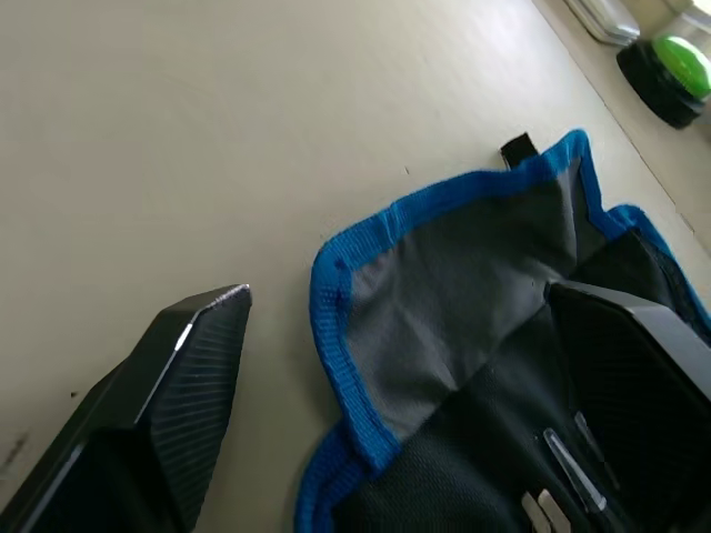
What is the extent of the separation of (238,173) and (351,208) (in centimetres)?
3.5

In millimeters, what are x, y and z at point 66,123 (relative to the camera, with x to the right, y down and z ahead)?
(-68, -33, 101)

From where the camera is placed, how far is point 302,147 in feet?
0.444

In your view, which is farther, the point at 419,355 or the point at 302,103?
the point at 302,103

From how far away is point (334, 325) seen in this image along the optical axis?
0.326 feet

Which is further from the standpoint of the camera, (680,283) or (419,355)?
(680,283)

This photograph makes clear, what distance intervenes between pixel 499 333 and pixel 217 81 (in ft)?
0.370

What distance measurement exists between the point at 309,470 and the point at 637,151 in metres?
0.293

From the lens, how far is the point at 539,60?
26.9 cm

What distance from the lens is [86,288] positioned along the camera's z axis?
0.284 feet

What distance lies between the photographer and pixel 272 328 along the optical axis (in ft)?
0.334

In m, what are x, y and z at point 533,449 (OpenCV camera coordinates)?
(0.046, 0.048, 0.112)

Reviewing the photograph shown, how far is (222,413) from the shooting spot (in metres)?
0.082

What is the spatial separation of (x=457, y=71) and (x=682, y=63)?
0.244m

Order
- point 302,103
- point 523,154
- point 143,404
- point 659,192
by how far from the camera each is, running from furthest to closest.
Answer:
point 659,192 > point 523,154 > point 302,103 > point 143,404

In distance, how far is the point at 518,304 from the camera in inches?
5.45

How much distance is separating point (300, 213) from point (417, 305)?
0.041 metres

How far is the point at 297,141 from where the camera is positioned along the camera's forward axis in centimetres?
13.5

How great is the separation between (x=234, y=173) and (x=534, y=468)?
0.360ft

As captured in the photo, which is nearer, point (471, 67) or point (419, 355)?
point (419, 355)

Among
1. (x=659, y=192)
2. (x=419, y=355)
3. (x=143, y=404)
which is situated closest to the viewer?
(x=143, y=404)

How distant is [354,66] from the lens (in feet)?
0.552

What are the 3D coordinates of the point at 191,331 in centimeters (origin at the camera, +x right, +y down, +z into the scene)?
(-2.6, 1.1, 7.0)
